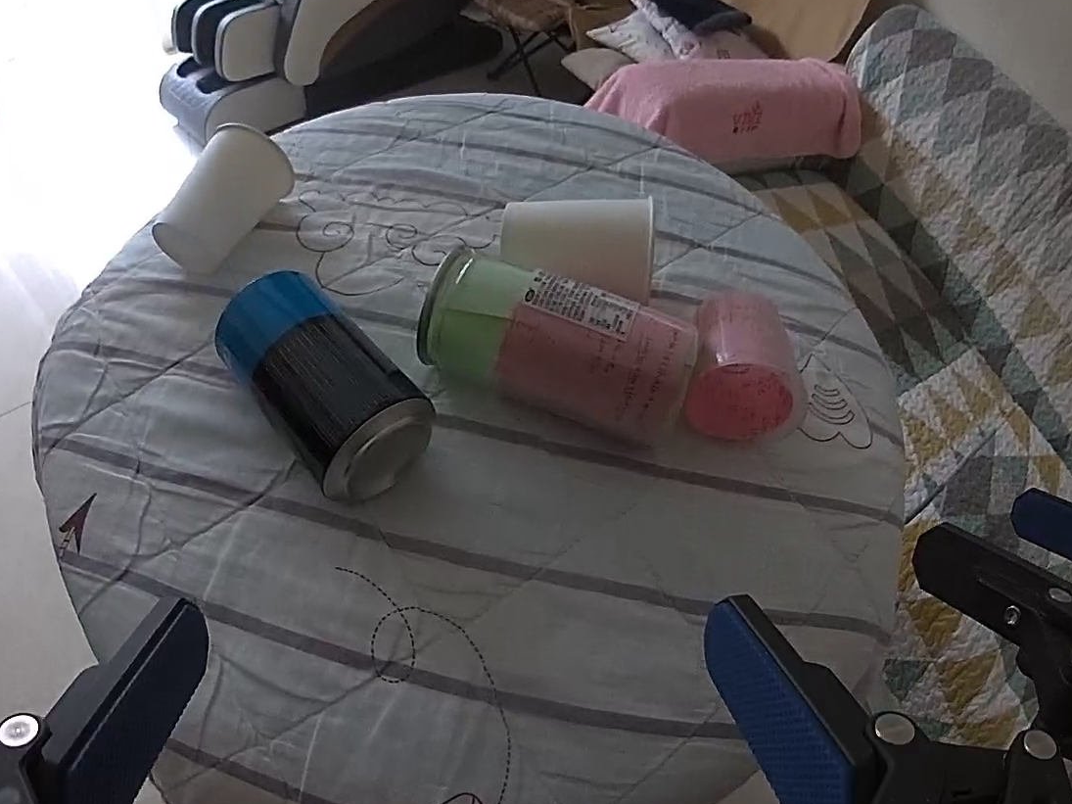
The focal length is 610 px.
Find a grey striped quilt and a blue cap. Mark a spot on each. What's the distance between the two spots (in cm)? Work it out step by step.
Grey striped quilt: pixel (466, 567), depth ≈ 27.4 cm
Blue cap: pixel (266, 318), depth ≈ 27.6 cm
Gap in the image plane ≈ 15.0 cm
Depth gap = 27.6 - 27.4 = 0.2 cm
Straight-line distance = sqrt(gap in the image plane^2 + depth gap^2) = sqrt(15.0^2 + 0.2^2) = 15.0 cm
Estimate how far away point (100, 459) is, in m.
0.300
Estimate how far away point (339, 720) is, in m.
0.236
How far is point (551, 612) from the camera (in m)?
0.262
